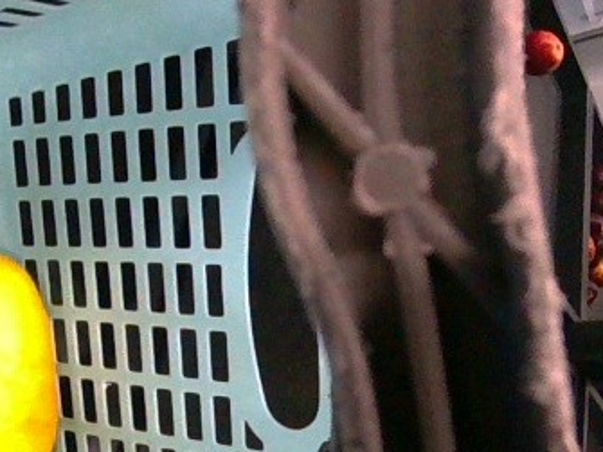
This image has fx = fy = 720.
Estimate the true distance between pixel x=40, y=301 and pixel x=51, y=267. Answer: Measured in 3D, the distance from pixel x=40, y=301 to pixel x=51, y=267 is 1.6 centimeters.
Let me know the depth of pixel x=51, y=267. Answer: Pixel x=51, y=267 has a depth from the camera of 31.7 centimeters.
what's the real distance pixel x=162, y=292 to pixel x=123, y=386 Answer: Going straight from pixel x=162, y=292 to pixel x=123, y=386 covers 5.0 centimeters.
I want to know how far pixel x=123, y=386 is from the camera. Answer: The depth of pixel x=123, y=386 is 30.3 centimeters.
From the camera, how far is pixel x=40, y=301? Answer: The distance between the lens and pixel x=40, y=301 is 31.6 centimeters.
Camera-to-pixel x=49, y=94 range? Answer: The camera sees pixel x=49, y=94 at a depth of 30.4 centimeters.
